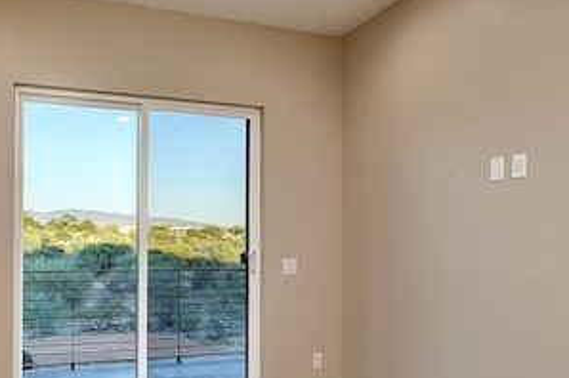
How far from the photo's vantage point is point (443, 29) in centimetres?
337

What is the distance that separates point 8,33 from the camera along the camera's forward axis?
318cm

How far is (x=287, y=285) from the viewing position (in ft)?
12.8

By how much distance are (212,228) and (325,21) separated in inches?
65.6

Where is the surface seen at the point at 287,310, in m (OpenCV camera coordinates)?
(0.00, 0.90, 3.88)

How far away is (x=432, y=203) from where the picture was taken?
10.9 ft

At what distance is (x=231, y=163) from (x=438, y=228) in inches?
59.3

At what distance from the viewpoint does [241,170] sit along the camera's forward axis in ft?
13.0

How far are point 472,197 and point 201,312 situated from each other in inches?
75.3

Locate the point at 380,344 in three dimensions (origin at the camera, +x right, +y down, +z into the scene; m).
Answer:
(0.63, 1.07, 3.65)

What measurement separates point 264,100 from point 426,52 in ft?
3.67

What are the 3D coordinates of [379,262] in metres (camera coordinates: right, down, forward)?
(0.62, 0.52, 3.72)

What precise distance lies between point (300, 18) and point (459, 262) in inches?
78.3

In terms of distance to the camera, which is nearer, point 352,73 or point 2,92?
point 2,92

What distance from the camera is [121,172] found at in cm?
352

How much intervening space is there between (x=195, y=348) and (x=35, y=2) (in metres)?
2.53

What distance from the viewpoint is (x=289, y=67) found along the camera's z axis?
4091mm

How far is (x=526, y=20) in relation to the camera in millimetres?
2873

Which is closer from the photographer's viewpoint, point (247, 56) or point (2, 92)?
point (2, 92)

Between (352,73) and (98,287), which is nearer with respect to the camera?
(98,287)

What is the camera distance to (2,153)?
309cm
